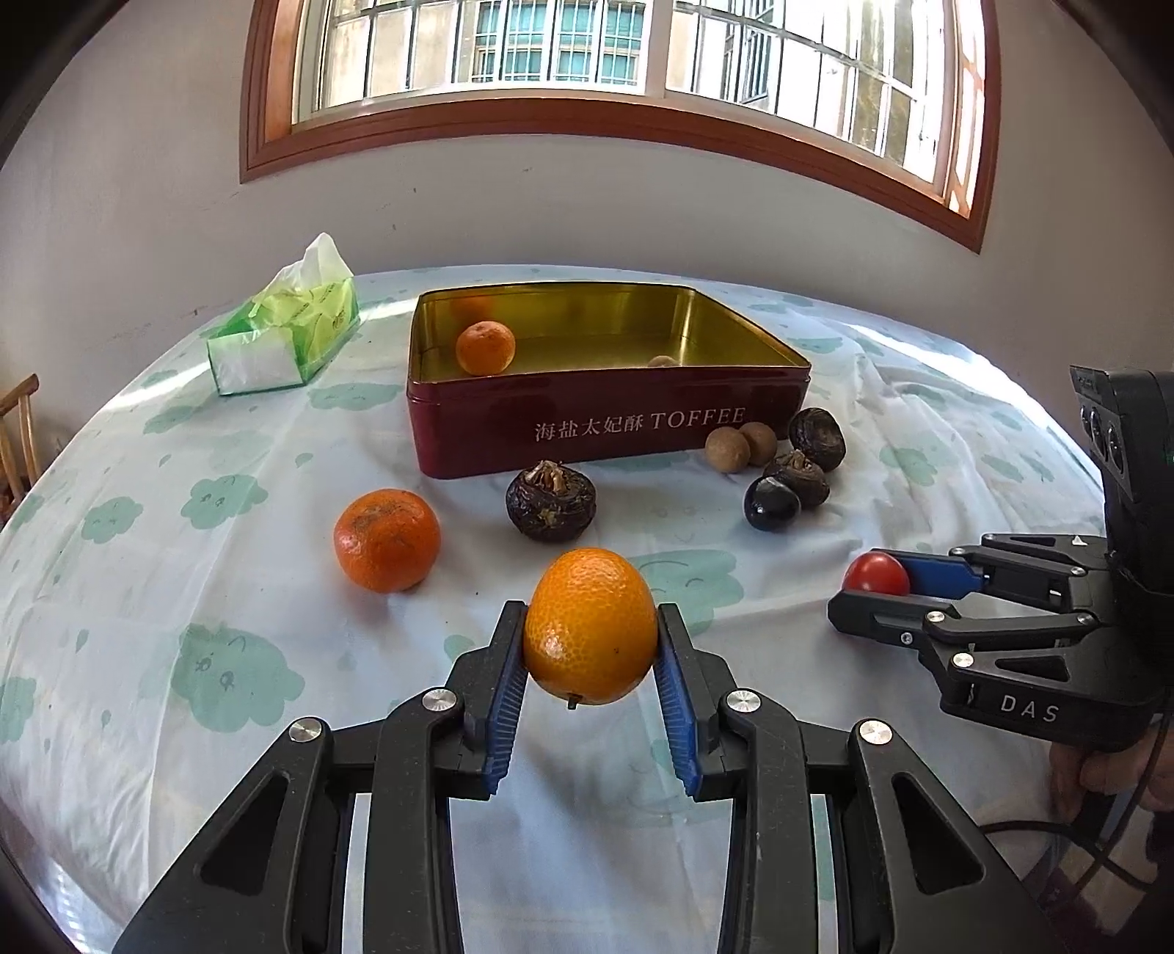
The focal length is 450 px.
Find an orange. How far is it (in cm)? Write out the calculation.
Pixel: (591, 624)
Endpoints: (524, 627), (657, 627)
Apparent span = 657 - 524 = 133 px
Real span ≈ 3.2 cm
Depth = focal length · real span / apparent span = 450 · 3.2 / 133 = 10.8 cm
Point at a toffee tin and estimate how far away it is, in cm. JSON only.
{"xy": [608, 434], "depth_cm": 23.0}
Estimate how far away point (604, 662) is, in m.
0.097
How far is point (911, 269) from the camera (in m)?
0.676
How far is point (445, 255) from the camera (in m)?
0.669
